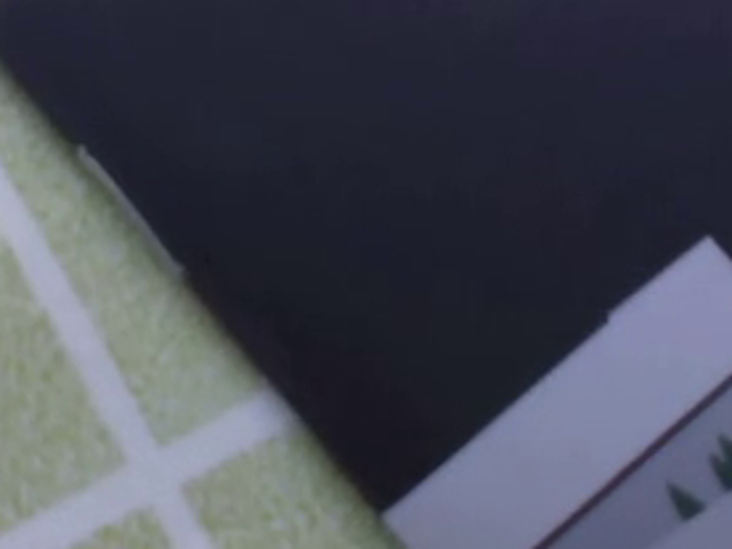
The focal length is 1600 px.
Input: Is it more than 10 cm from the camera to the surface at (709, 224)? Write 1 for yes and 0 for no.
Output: 1
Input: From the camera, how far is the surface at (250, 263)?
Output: 13.9 cm
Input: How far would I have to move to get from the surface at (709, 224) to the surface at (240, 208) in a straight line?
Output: 5.3 cm
